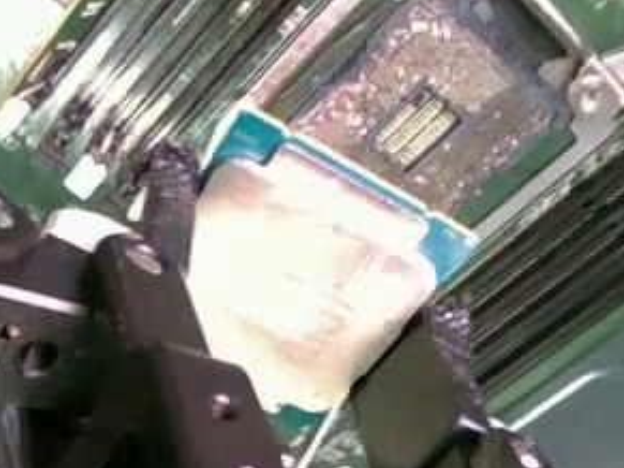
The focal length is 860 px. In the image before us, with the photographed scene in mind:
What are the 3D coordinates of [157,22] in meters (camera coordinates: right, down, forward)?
(-0.037, -0.050, 0.206)

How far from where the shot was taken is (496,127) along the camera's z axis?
0.223m

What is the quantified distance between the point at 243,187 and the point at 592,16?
0.118m

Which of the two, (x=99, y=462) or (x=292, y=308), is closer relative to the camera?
(x=99, y=462)

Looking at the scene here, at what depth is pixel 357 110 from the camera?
21.8 cm

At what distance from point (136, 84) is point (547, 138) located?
0.105 m

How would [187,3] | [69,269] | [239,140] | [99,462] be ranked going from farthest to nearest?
1. [187,3]
2. [239,140]
3. [69,269]
4. [99,462]

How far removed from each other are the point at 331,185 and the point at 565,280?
129mm

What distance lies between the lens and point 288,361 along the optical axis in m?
0.153

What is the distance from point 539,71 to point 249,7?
7.2 cm

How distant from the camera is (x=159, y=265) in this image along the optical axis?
111mm

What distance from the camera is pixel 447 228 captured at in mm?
147

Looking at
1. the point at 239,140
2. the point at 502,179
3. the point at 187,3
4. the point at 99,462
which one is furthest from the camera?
the point at 502,179

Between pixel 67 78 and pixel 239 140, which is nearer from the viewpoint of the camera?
pixel 239 140

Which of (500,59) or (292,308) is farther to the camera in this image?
(500,59)

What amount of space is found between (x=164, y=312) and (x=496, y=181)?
148mm

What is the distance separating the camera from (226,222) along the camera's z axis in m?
0.138

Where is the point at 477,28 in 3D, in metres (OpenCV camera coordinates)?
(0.038, -0.047, 0.210)

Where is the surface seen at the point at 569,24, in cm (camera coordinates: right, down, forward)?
(5.9, -4.8, 21.2)

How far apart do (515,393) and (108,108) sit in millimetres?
149

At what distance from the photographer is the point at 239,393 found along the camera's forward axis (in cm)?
8.7

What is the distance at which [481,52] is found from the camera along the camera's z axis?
0.700 feet

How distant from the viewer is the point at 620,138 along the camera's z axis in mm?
229
